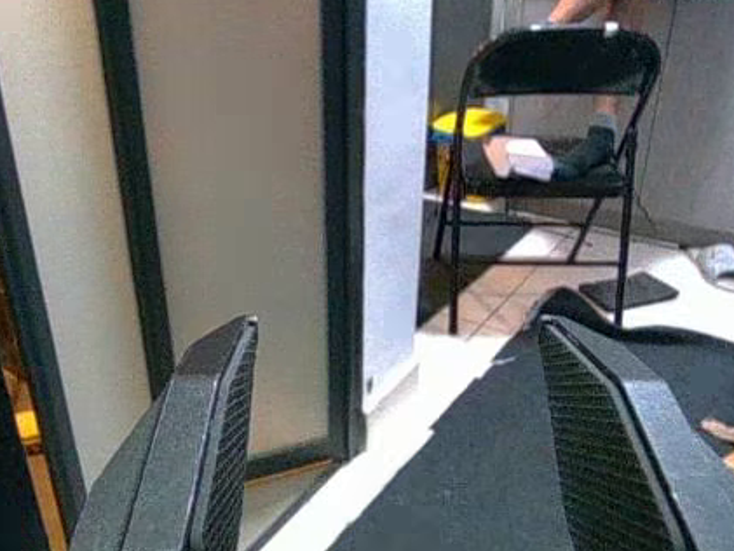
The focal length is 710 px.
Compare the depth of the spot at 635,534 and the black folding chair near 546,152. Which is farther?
the black folding chair near 546,152
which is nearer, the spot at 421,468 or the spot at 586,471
the spot at 586,471
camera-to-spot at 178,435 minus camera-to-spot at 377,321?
-1.191 m
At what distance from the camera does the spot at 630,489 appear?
0.082 m
